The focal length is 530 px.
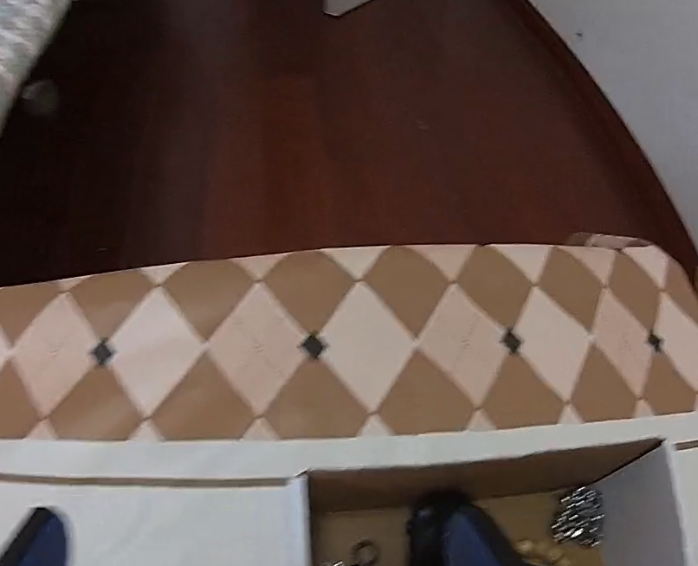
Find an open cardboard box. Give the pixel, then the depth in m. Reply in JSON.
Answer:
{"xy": [634, 495], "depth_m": 0.230}

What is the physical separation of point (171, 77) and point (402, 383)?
3.761ft

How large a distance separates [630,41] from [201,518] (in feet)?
4.497

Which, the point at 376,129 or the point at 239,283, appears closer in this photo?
the point at 239,283

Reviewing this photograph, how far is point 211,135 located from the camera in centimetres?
106.3

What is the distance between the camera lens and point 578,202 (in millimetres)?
1092

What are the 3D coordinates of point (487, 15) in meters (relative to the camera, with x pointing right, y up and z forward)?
(0.484, 0.888, 1.561)

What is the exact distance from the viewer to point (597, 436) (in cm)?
28.8

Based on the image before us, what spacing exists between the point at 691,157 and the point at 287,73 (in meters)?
0.937

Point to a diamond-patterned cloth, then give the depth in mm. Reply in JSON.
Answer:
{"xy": [253, 339], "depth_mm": 295}

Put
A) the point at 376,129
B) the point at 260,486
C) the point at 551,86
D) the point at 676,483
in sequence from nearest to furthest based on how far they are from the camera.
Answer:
1. the point at 676,483
2. the point at 260,486
3. the point at 376,129
4. the point at 551,86

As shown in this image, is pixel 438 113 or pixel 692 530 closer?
pixel 692 530

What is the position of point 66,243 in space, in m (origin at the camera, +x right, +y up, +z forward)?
(-0.509, 0.086, 0.872)

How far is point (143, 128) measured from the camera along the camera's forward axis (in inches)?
41.91

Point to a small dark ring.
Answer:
(365, 553)

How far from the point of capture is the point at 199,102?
112.8 centimetres

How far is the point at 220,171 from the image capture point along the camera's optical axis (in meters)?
1.003

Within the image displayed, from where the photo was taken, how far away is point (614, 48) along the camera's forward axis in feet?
3.812

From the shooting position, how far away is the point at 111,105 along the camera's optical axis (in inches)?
43.68

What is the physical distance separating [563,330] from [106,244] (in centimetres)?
79.7
